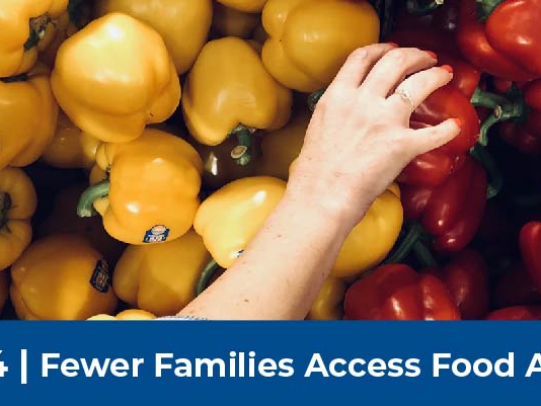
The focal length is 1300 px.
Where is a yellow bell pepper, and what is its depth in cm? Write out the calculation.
Position in the image: (116, 78)
Endpoints: (69, 37), (164, 120)
Span in the image = sqrt((164 - 69)^2 + (120 - 37)^2) = 126 px
True span ≈ 9.3 cm
Depth = focal length * true span / span in the image = 1300 * 9.3 / 126 = 96.0 cm
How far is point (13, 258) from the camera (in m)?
1.056
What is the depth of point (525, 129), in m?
1.094
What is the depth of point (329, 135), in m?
0.890
